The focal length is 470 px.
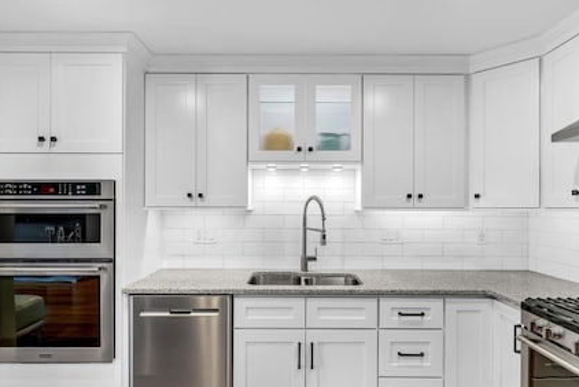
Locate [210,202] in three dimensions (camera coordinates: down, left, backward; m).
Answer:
(0.06, 0.51, -3.09)

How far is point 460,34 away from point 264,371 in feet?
7.32

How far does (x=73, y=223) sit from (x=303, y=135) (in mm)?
1481

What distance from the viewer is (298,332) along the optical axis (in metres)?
2.70

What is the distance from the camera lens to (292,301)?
271 cm

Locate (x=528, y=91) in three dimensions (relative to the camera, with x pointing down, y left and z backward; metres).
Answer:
(-0.60, -1.41, -2.77)

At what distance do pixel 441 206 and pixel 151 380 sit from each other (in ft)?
6.79

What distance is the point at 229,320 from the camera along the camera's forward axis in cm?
270

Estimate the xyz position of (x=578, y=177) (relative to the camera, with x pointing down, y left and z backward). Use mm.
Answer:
(-79, -1469, -2379)

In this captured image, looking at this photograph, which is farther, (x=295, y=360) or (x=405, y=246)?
(x=405, y=246)

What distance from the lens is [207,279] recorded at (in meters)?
2.98

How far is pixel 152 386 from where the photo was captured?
2676 mm

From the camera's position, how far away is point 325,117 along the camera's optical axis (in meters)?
3.11

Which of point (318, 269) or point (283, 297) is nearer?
point (283, 297)

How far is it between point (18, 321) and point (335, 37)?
243cm

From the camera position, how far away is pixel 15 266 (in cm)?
269

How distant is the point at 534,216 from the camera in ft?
10.7

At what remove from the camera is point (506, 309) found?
8.14 ft

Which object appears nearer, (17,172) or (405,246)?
(17,172)

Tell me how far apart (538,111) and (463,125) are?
1.52 ft

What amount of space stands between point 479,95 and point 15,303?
10.00ft
